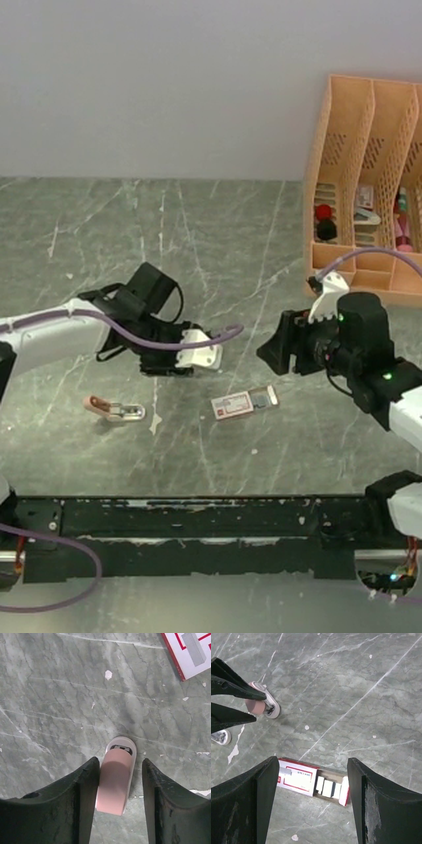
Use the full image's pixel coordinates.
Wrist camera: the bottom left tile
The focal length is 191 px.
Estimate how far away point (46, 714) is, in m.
0.184
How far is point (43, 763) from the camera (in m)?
0.198
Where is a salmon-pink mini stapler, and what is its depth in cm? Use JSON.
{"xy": [115, 783], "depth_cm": 12.8}
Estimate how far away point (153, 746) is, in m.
0.170
